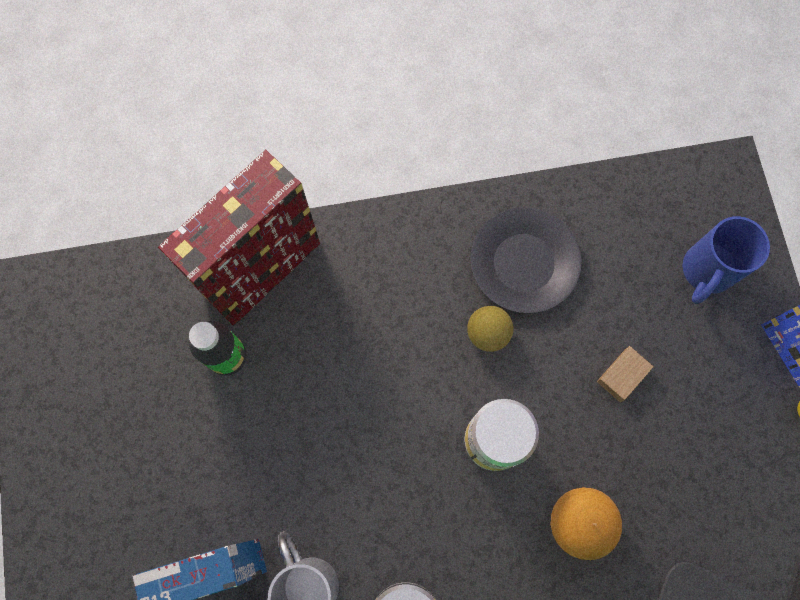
Does the mug at (732, 249) lie farther from the camera than the can at (501, 435)?
Yes.
Estimate the camera's range to the ball at (490, 328). Answer in centimetres.
About 96 cm.
Tell me if the point at (791, 4) is beyond 100 cm from the camera.
Yes.
camera to the plate at (526, 260) distance pls
Answer in centimetres.
Its depth is about 103 cm.
Is the point at (643, 148) further away from the camera than the point at (714, 455)?
Yes.
